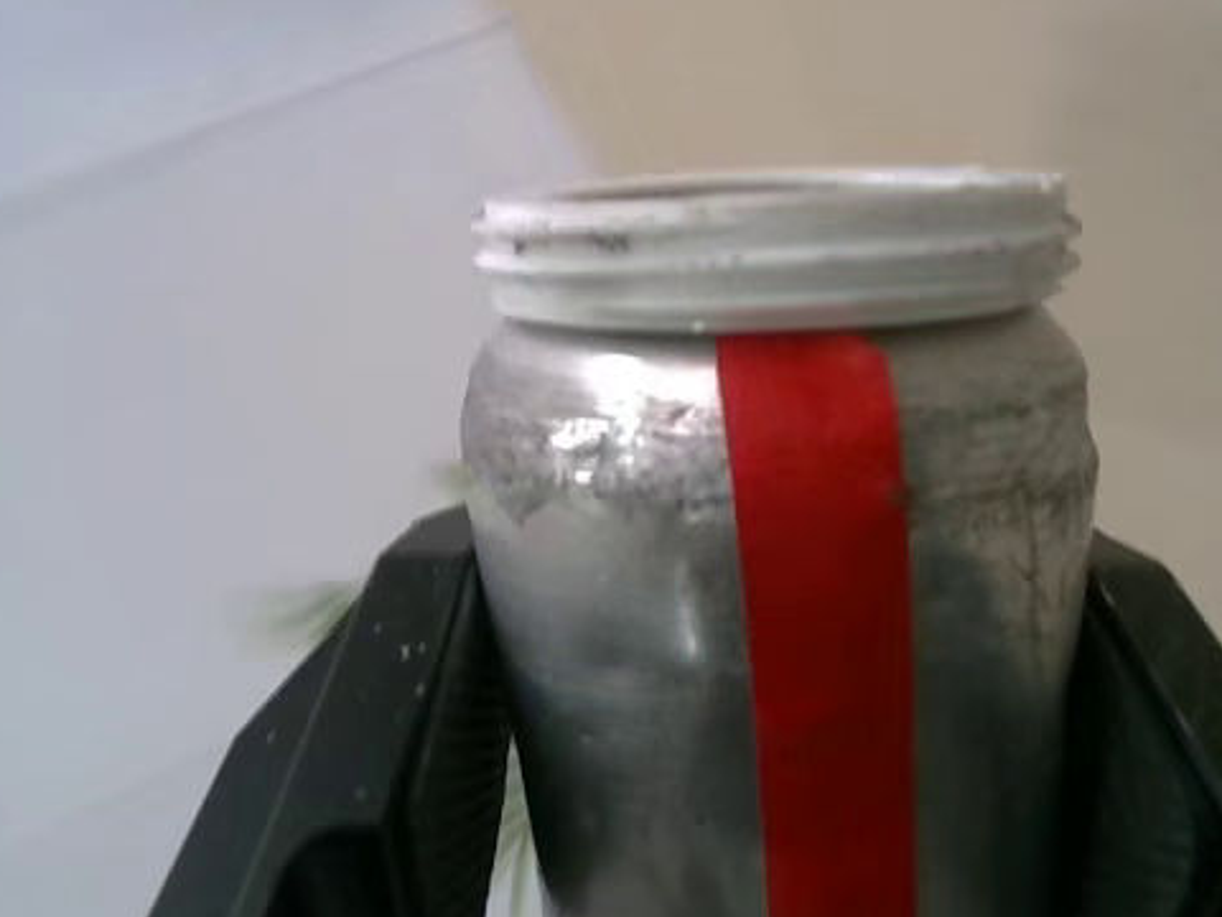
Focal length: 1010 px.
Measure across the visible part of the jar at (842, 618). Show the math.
Actual size ≈ 4.0 cm
Edges: (492, 618), (1078, 618)
Apparent size = 1078 - 492 = 586 px
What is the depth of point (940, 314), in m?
0.062
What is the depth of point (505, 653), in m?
0.073
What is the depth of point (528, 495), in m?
0.065
